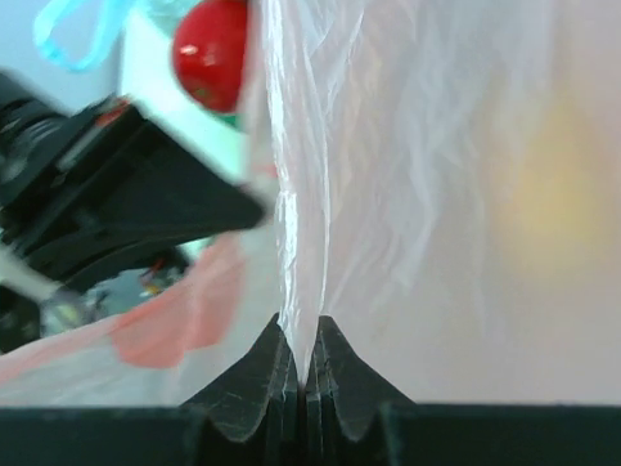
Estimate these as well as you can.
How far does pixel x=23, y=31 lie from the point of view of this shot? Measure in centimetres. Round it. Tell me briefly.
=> Along the camera's viewing axis, pixel x=23, y=31 is 81 cm out.
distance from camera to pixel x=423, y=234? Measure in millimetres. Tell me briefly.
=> Pixel x=423, y=234 sits 310 mm from the camera.
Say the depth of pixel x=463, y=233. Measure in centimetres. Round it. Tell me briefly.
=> Seen from the camera, pixel x=463, y=233 lies at a depth of 31 cm.
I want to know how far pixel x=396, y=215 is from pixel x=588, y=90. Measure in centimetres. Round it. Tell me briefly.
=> A straight line from pixel x=396, y=215 to pixel x=588, y=90 would be 12 cm long.
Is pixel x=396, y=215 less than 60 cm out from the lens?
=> yes
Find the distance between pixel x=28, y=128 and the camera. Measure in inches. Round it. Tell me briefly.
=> From the viewpoint of this photo, pixel x=28, y=128 is 11 in away.
